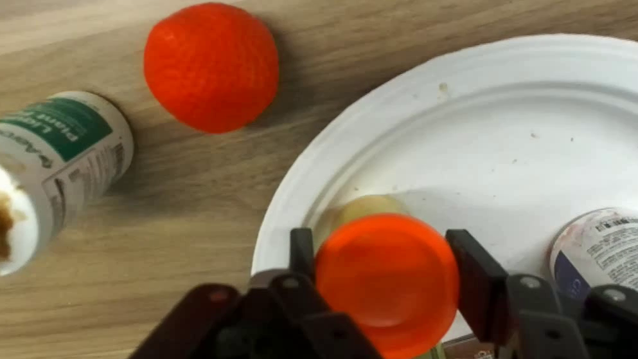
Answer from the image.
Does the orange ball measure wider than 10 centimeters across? no
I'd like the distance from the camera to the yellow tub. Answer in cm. 15.8 centimeters
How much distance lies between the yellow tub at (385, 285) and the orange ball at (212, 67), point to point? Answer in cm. 9.0 centimeters
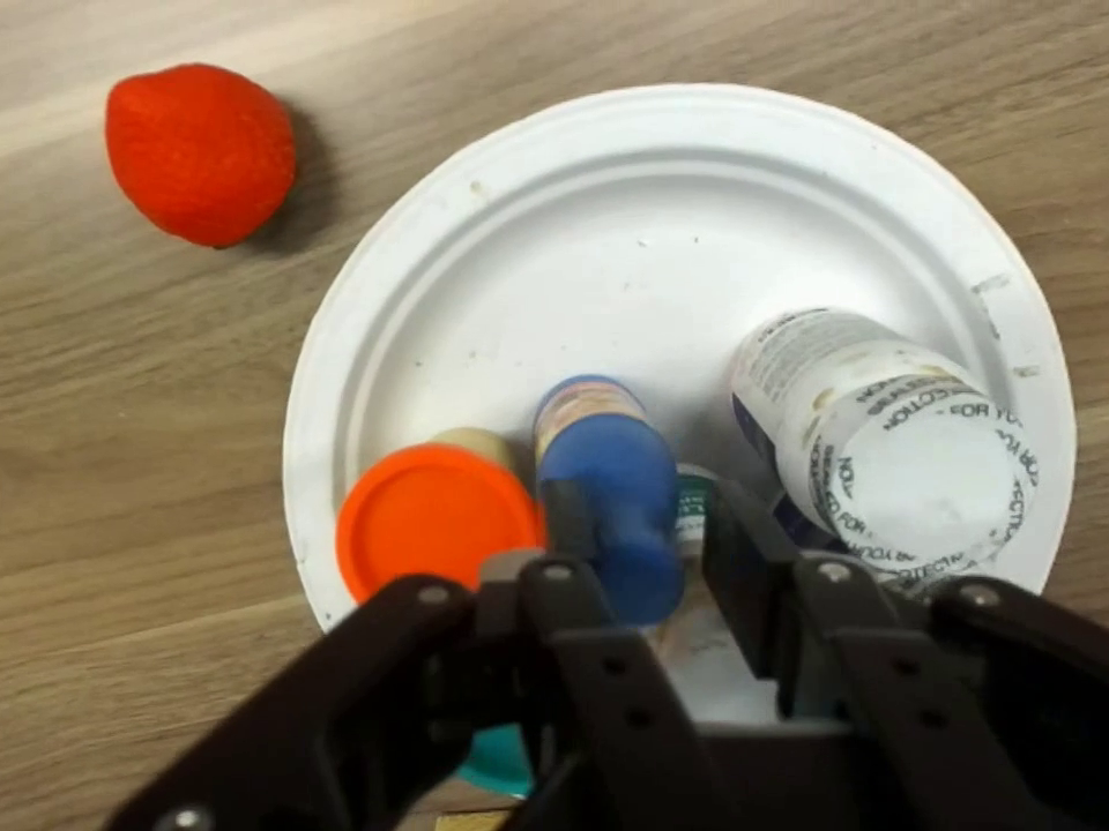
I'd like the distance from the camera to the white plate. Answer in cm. 21.0 centimeters
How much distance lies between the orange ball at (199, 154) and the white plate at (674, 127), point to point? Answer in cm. 11.5 centimeters
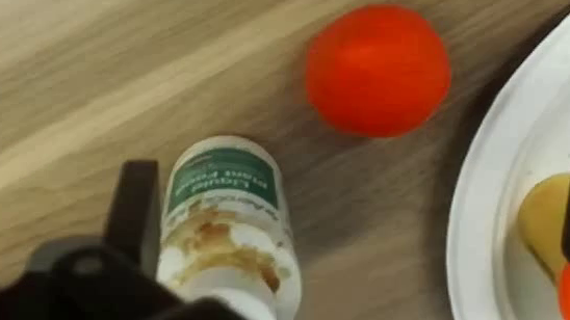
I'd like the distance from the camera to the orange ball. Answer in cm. 22.4 centimeters
